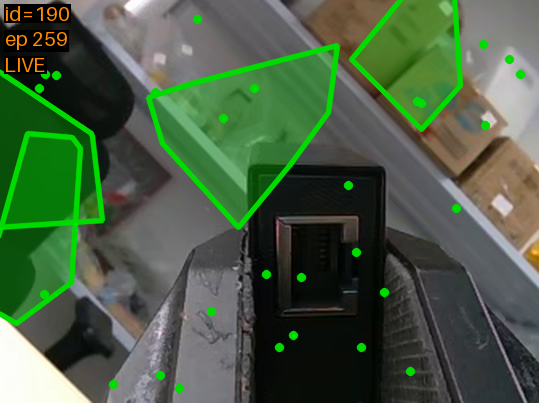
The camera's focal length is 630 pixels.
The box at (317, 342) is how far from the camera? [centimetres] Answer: around 9.1 centimeters
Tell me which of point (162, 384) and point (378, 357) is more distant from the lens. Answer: point (378, 357)
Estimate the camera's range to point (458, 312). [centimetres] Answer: around 7.4 centimeters
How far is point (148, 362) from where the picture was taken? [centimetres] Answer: around 7.1 centimeters
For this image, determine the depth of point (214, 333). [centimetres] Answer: around 7.1 centimeters
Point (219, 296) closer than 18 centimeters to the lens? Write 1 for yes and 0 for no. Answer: 1
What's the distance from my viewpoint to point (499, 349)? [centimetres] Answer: around 6.9 centimeters
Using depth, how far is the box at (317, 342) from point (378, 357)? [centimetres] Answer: around 0.9 centimeters
